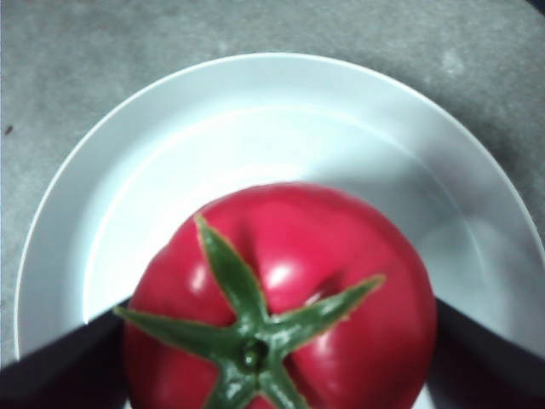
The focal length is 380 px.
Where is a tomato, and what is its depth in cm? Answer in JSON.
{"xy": [309, 244], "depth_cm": 7.3}
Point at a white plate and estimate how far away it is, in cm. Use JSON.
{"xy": [226, 125], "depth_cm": 15.0}
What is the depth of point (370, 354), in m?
0.068
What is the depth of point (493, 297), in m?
0.130
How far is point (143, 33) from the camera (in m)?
0.165
